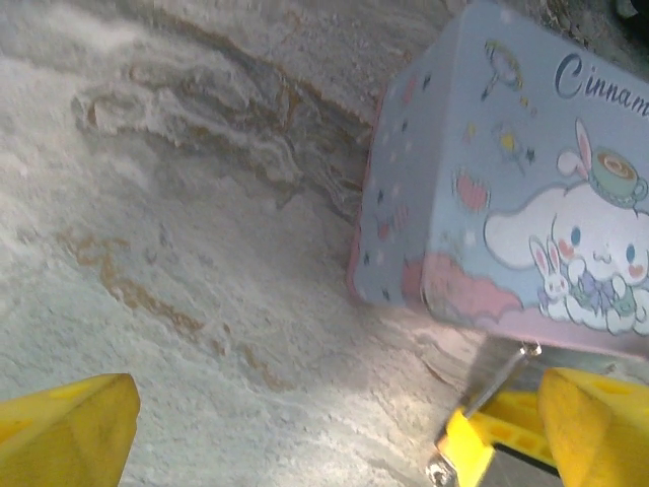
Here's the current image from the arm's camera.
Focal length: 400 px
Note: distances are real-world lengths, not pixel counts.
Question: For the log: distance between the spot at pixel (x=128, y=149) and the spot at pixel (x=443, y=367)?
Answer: 0.198 m

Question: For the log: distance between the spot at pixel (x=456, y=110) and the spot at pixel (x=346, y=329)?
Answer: 0.119 m

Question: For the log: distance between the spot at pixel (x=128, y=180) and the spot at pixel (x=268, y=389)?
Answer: 0.116 m

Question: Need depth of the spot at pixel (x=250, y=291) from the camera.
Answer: 0.192 m

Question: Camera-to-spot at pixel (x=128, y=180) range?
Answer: 0.176 m

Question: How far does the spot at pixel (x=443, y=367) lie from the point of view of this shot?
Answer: 0.227 m

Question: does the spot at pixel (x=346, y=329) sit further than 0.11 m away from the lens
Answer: yes

